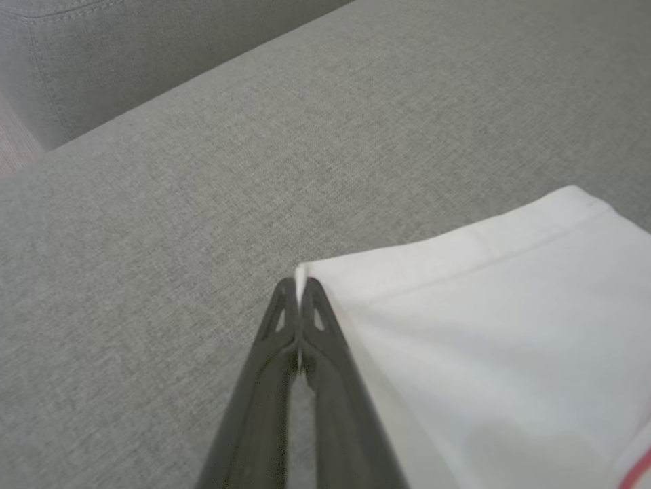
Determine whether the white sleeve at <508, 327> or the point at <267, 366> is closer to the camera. the point at <267, 366>
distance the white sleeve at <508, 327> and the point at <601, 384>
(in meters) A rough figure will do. 0.03m
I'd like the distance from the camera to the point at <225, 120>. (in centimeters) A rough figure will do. 16cm
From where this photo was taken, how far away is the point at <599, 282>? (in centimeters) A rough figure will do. 12cm
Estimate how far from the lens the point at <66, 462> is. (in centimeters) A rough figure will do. 9cm
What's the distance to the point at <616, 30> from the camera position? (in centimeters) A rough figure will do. 21cm
